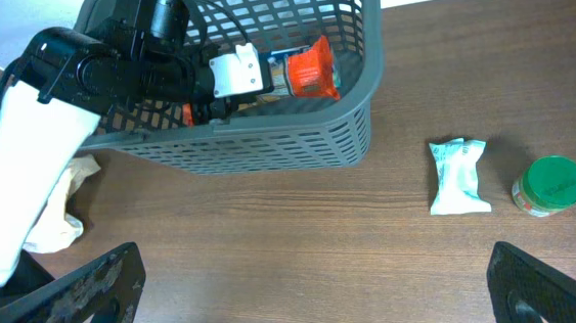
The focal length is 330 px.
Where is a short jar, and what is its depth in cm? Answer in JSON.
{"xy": [549, 185], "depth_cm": 41.8}
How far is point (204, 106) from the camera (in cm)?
43.5
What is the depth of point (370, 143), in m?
0.591
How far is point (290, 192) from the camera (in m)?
0.595
